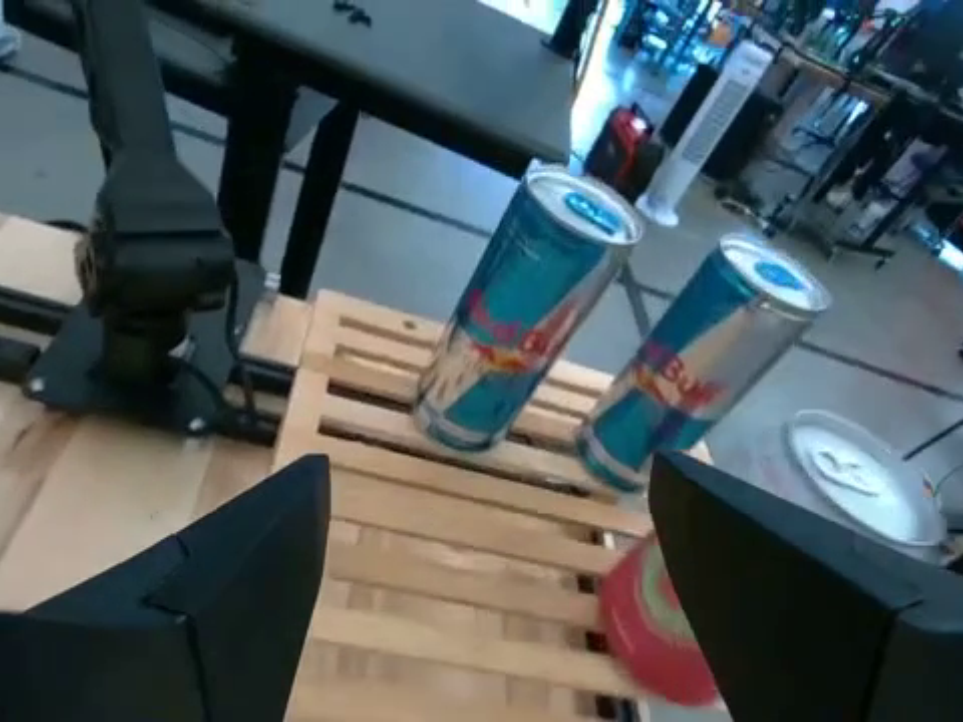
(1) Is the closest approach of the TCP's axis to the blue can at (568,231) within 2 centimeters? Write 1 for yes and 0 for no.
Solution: 0
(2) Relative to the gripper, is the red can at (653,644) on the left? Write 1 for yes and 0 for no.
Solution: 0
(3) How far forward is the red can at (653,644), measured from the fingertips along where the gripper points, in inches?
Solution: 4.0 inches
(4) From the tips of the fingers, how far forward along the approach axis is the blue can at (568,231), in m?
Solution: 0.149 meters
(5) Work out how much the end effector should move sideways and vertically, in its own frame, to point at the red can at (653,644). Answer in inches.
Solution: 2.9 inches to the right and 5.3 inches down
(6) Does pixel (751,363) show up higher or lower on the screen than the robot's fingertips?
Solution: higher
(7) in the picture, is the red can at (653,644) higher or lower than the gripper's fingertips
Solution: lower
